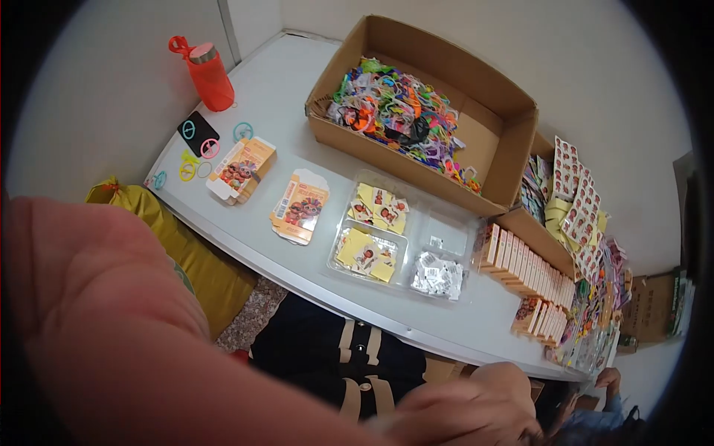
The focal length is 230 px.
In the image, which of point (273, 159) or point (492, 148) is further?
point (492, 148)

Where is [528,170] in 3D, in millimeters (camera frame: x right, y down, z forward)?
(495, -158, 484)

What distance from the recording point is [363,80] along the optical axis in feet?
1.391

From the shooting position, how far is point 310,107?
1.171 feet

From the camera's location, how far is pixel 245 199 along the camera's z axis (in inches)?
16.98

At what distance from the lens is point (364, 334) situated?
0.404 m

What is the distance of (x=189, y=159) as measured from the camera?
433 millimetres

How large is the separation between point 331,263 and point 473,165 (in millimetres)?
412

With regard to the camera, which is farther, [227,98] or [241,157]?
[227,98]

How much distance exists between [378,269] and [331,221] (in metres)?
0.131

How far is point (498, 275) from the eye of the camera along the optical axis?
1.434ft

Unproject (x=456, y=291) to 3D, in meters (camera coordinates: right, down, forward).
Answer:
(0.225, 0.140, 0.443)

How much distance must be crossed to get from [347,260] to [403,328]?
0.611ft

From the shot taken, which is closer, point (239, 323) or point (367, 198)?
point (367, 198)

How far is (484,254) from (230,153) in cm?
57.1

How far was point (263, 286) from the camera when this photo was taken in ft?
3.353

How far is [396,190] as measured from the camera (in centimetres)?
47.9

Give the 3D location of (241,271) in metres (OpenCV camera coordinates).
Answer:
(-0.453, 0.182, 0.847)

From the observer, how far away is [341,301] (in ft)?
1.412

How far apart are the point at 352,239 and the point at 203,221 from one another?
0.343 metres

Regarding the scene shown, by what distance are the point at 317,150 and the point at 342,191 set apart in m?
0.111

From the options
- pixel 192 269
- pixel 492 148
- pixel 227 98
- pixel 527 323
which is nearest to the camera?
pixel 527 323

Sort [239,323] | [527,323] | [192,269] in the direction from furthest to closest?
[239,323] > [192,269] > [527,323]
